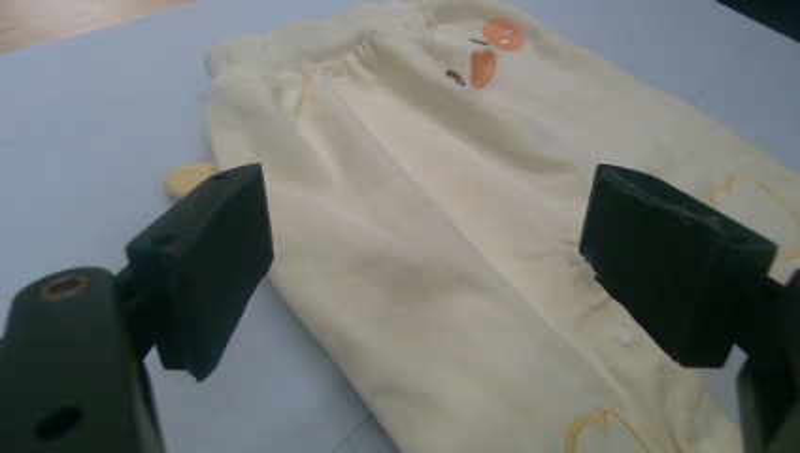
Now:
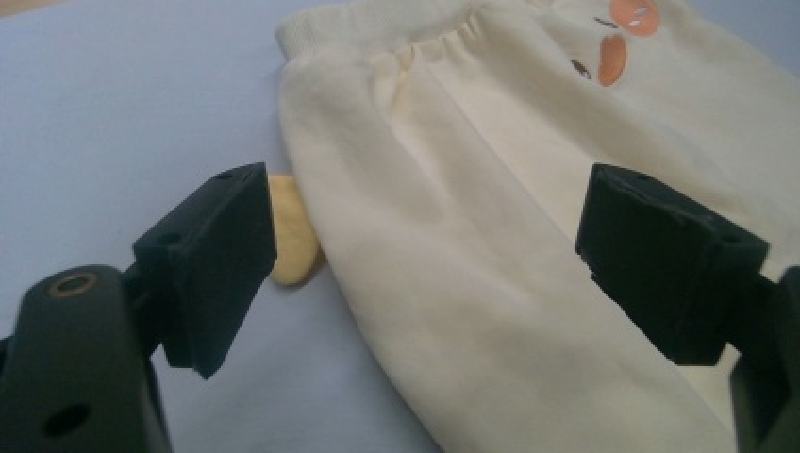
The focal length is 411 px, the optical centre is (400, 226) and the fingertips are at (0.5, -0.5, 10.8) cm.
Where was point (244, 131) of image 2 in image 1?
[179, 135]
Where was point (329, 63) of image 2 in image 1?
[241, 77]
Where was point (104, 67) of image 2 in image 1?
[65, 92]
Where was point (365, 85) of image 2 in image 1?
[270, 93]
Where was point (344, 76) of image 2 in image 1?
[253, 86]
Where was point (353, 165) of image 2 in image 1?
[261, 151]
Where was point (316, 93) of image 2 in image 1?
[231, 100]
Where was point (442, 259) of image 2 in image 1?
[327, 214]
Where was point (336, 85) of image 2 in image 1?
[247, 93]
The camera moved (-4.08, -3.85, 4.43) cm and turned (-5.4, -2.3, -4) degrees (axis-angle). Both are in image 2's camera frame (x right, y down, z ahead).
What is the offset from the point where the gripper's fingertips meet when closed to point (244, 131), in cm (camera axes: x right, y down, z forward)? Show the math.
Match in image 1: (179, 135)
Lens distortion: small
Corrected for the turn = (179, 135) rotated by (5.4, 2.3, 4) degrees = (202, 81)
Disparity in y = 81 - 131 = -50 px
Pixels from centre = 81 - 226 = -145 px
Depth = (focal length * move down - pixels from centre * move ahead) / disparity = (411 * (-3.85) - (-145) * 4.43) / (-50) = (-1582.35 - (-642.35)) / (-50) = -940 / (-50) = 18.8 cm
Right of the camera = (x - centre x) * depth / focal length = (244 - 400) * 18.8 / 411 = -7.1 cm
Down from the camera = (y - centre y) * depth / focal length = (131 - 226) * 18.8 / 411 = -4.3 cm
Offset = (right, down, depth) - fingertips = (-7.1, -4.3, 18.8) - (0.5, -0.5, 10.8) = (-7.6, -3.8, 8.0) cm
Between the fingers? no
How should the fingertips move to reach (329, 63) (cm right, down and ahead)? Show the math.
Match in image 1: (241, 77)
Lens distortion: small
Corrected for the turn = (241, 77) rotated by (5.4, 2.3, 4) degrees = (266, 23)
Disparity in x = 266 - 329 = -63 px
Pixels from centre = 266 - 400 = -134 px
Depth = (focal length * move right - pixels from centre * move ahead) / disparity = (411 * (-4.08) - (-134) * 4.43) / (-63) = (-1676.88 - (-593.62)) / (-63) = -1083.26 / (-63) = 17.2 cm
Right of the camera = (x - centre x) * depth / focal length = (329 - 400) * 17.2 / 411 = -3.0 cm
Down from the camera = (y - centre y) * depth / focal length = (63 - 226) * 17.2 / 411 = -6.8 cm
Offset = (right, down, depth) - fingertips = (-3.0, -6.8, 17.2) - (0.5, -0.5, 10.8) = (-3.5, -6.3, 6.4) cm
Between the fingers? no
